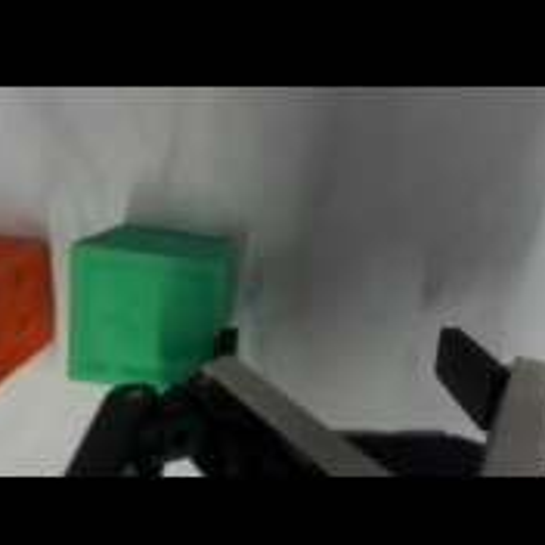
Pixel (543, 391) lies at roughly 10 cm from the camera.
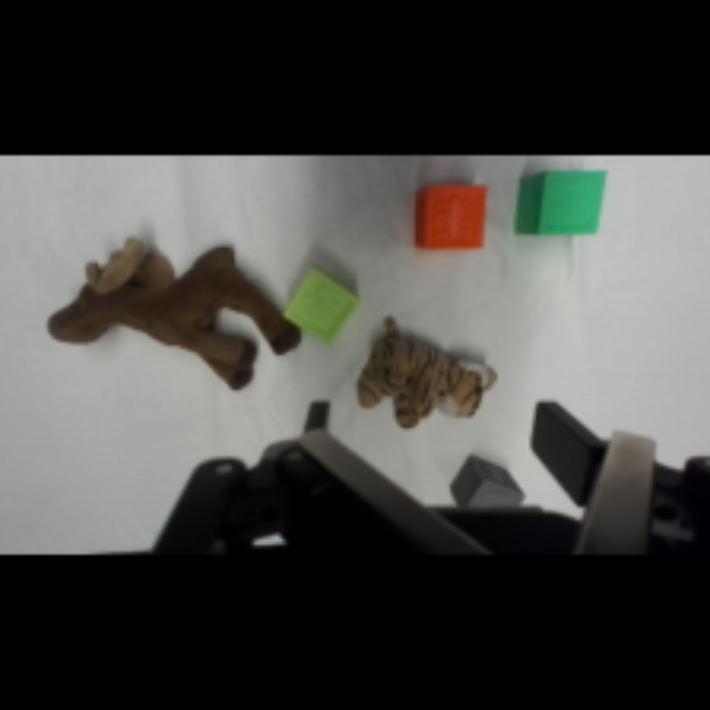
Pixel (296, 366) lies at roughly 43 cm from the camera.
